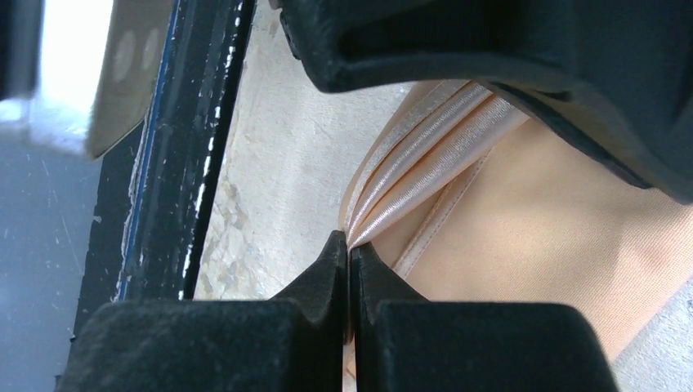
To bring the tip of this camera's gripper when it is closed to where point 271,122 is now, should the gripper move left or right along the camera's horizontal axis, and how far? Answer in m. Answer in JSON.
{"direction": "left", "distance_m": 0.046}

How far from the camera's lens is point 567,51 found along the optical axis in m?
0.05

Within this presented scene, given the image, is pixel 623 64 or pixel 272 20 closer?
pixel 623 64

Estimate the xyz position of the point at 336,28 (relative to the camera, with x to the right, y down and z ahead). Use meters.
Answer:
(-0.002, -0.022, 0.044)

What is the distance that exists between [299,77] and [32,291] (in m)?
0.33

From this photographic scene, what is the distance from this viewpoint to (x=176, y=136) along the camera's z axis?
0.24 m

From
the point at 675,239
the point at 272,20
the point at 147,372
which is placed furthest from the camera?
the point at 272,20

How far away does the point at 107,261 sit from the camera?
0.894 feet

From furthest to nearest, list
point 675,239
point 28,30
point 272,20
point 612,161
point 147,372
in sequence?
point 272,20, point 675,239, point 612,161, point 28,30, point 147,372

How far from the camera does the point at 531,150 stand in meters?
0.14

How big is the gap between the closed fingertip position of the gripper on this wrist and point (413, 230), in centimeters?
3.0

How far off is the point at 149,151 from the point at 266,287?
0.445 ft

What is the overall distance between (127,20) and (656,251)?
0.16m

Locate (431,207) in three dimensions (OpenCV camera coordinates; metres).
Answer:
(0.034, 0.002, 0.155)

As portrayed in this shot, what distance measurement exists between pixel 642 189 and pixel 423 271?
0.279ft

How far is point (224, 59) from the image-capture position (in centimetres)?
22.4

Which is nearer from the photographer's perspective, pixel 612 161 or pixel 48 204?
pixel 612 161

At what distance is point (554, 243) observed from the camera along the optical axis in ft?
0.45

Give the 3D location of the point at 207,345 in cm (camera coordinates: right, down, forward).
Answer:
(-1.3, 1.3, 3.1)

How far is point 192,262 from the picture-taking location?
0.24m

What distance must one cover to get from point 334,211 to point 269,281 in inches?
2.40

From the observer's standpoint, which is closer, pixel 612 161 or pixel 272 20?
pixel 612 161

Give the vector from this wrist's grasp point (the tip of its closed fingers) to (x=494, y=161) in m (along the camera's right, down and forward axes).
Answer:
(0.059, -0.032, -0.006)

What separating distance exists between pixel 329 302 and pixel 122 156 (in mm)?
260

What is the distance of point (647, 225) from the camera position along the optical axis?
0.12 metres

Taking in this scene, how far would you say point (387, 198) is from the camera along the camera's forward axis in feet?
0.41

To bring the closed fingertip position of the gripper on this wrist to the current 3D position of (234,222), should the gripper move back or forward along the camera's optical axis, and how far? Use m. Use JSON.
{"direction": "forward", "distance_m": 0.072}
